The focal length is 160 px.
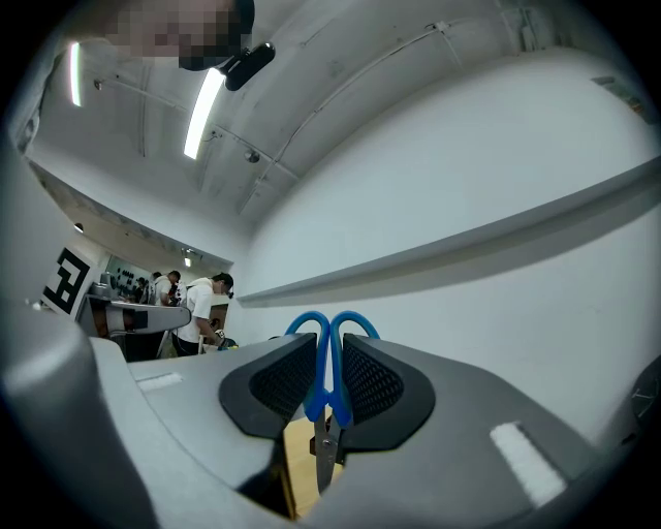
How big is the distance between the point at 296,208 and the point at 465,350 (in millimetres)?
1759

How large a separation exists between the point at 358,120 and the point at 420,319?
182.4 centimetres

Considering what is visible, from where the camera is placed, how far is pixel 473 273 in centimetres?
51.0

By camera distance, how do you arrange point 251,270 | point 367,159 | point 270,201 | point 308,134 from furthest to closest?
1. point 270,201
2. point 251,270
3. point 308,134
4. point 367,159

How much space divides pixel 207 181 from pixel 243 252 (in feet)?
4.775

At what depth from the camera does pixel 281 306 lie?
147.0cm

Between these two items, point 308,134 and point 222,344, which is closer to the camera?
point 222,344

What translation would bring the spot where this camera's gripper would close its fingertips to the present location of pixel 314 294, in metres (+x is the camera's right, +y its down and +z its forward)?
(-0.127, 0.218, 1.065)

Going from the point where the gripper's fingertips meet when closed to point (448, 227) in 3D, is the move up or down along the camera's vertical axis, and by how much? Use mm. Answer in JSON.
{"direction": "up", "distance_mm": 174}

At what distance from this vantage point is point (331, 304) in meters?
1.024

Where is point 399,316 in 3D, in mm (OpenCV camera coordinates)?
(323, 274, 688)

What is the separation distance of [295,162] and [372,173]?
129.4cm

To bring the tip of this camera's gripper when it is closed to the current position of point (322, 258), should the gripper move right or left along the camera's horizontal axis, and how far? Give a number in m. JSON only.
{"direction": "left", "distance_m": 0.052}

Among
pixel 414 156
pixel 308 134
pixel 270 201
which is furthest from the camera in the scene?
pixel 270 201

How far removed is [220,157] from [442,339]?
3.020m

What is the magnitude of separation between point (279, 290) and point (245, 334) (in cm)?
115.3

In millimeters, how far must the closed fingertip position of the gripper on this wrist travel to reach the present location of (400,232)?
652

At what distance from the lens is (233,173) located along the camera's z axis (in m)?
2.025

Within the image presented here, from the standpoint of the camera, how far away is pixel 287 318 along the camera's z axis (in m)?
1.325

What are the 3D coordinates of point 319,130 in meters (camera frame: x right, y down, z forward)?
(-0.133, -1.400, 1.402)

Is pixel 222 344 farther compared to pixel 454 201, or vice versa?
pixel 222 344

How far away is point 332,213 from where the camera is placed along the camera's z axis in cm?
109.8

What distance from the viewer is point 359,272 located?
877 mm

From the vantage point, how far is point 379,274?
0.839 metres

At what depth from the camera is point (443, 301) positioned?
0.570 meters

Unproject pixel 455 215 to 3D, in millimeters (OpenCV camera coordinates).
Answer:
(477, -170, 493)

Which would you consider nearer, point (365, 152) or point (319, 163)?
point (365, 152)
